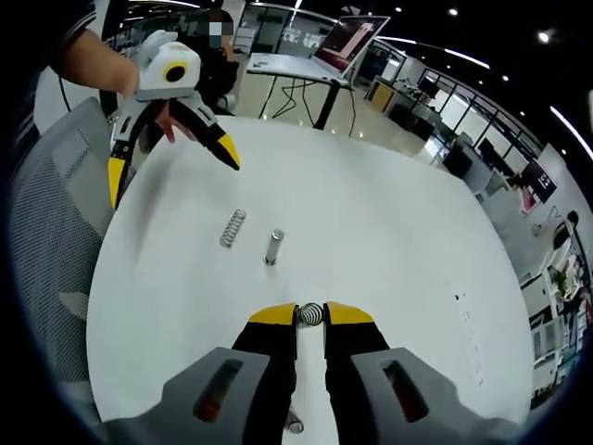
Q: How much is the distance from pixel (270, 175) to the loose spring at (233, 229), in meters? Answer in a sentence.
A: A straight line from pixel (270, 175) to the loose spring at (233, 229) would be 0.129m long.
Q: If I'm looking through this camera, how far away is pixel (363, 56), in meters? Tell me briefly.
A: The depth at pixel (363, 56) is 3.748m.
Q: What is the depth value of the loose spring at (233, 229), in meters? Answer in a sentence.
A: The loose spring at (233, 229) has a depth from the camera of 0.237m.
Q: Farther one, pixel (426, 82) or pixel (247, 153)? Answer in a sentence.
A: Ranking pixel (426, 82) and pixel (247, 153) by depth, the farther comes out as pixel (426, 82).
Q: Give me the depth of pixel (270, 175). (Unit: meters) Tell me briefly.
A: The range from the camera to pixel (270, 175) is 0.327m.
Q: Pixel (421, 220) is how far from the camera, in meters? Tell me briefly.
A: In camera coordinates, pixel (421, 220) has a depth of 0.387m.
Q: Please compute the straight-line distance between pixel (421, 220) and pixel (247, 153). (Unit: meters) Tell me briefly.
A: Pixel (421, 220) and pixel (247, 153) are 0.394m apart.
